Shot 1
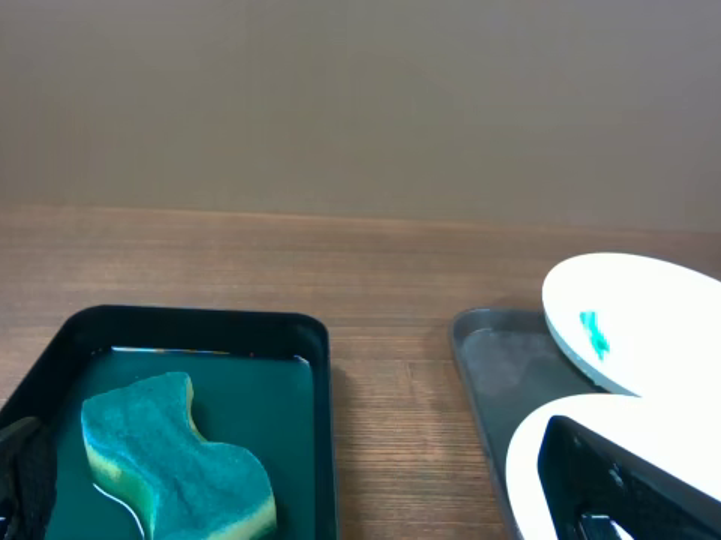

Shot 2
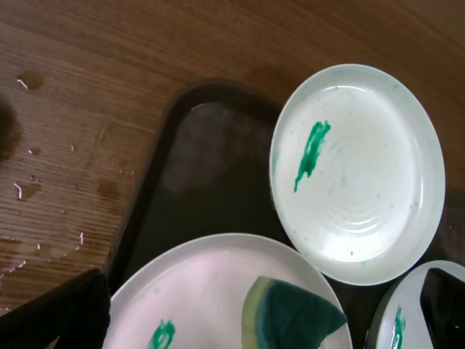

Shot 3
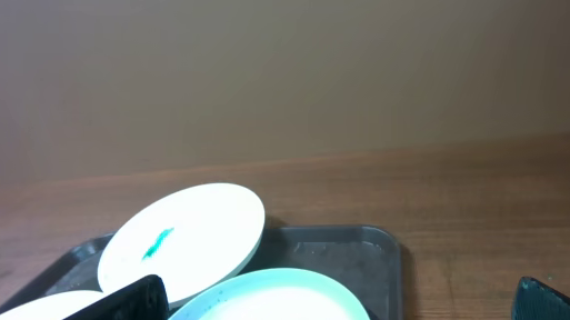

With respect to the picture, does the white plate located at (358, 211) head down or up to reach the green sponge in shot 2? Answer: down
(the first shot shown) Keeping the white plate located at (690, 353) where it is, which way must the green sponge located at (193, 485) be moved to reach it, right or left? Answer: right
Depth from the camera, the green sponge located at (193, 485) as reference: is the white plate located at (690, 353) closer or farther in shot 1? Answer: farther
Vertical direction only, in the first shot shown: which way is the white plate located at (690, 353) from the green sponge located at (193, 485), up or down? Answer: up
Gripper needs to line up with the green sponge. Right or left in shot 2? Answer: right
